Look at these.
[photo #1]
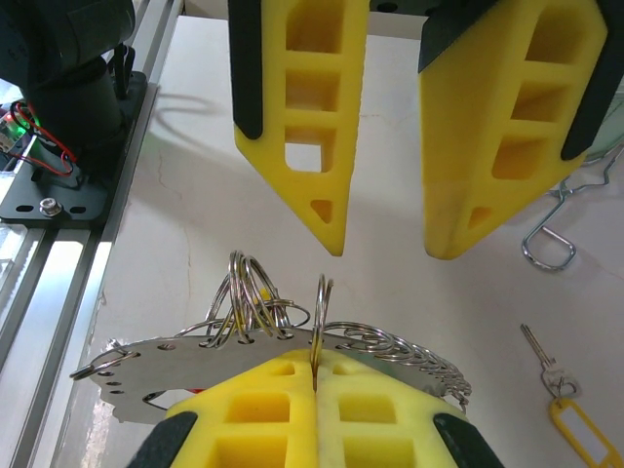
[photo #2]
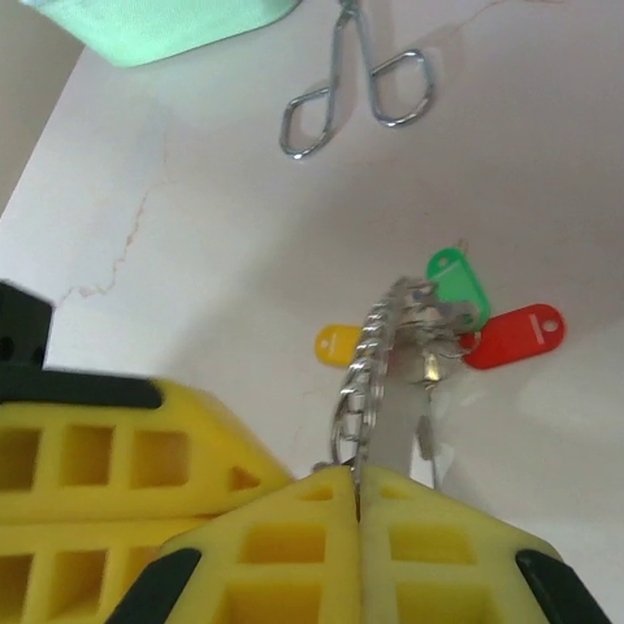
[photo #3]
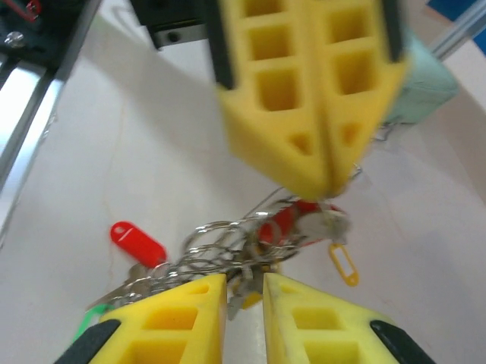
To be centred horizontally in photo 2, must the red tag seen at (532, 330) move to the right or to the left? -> left
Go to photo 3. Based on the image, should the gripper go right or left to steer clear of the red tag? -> right
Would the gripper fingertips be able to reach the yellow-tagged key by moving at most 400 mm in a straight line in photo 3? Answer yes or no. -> yes
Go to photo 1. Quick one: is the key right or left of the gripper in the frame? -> right
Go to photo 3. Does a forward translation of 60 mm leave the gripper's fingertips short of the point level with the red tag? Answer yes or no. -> yes
